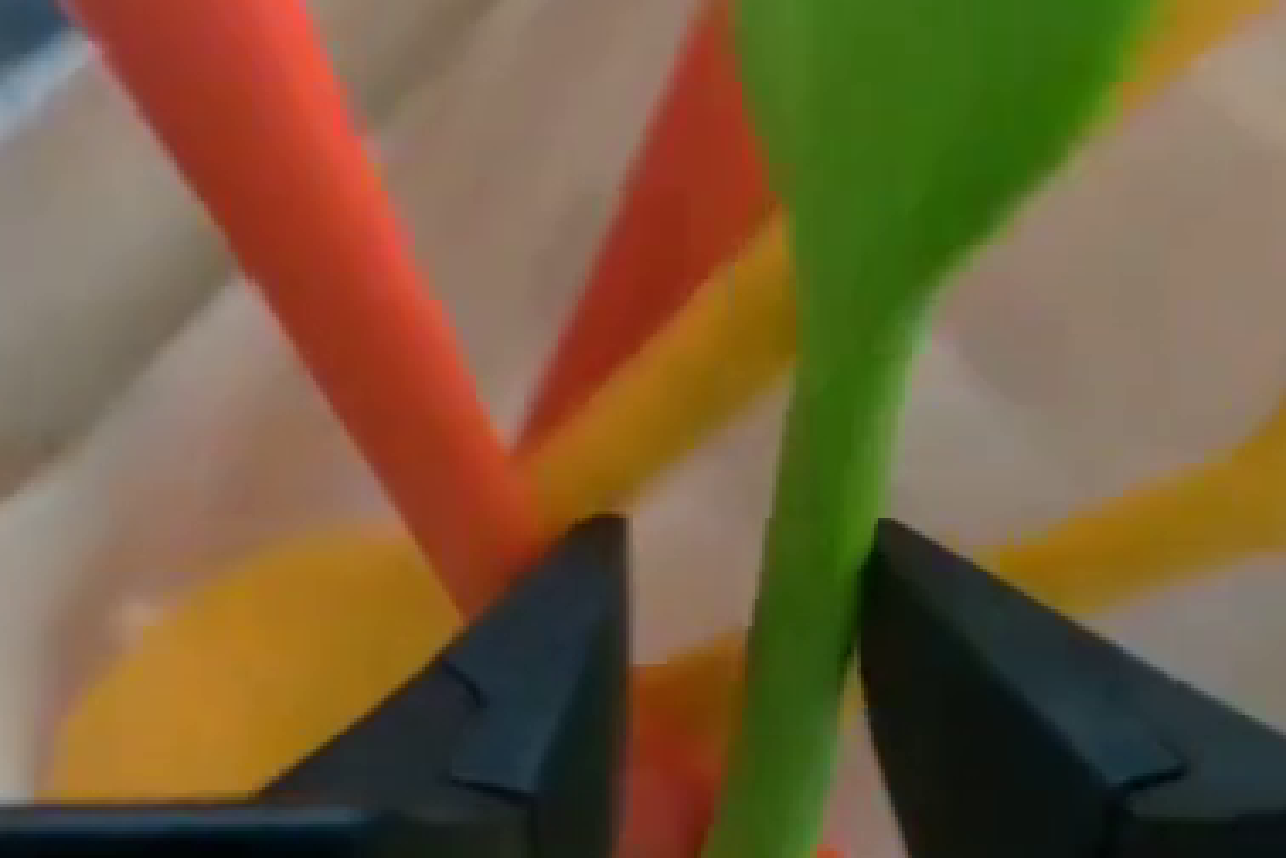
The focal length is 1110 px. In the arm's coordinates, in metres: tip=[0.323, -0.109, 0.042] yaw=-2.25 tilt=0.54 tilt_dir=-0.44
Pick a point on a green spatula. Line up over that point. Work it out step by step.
Green spatula: at (906, 199)
Spot straight below the gripper: (759, 554)
Offset right in the picture ~ 0.013 m
Offset up in the picture ~ 0.026 m
Picture right, in the arm's axes = (cos(yaw), sin(yaw)) = (cos(-2.25), sin(-2.25)) = (-0.628, -0.778)
Picture up, in the arm's axes = (-sin(yaw), cos(yaw)) = (0.778, -0.628)
Move = offset right * picture right + offset up * picture up = 0.013 * (-0.628, -0.778) + 0.026 * (0.778, -0.628) = (0.012, -0.026) m
New position = tip + move = (0.323, -0.109) + (0.012, -0.026) = (0.335, -0.135) m
Distance to move = sqrt(0.012**2 + (-0.026)**2) = 0.029 m
Already lined up (within 0.02 m)? 0.029 >= 0.02, so no
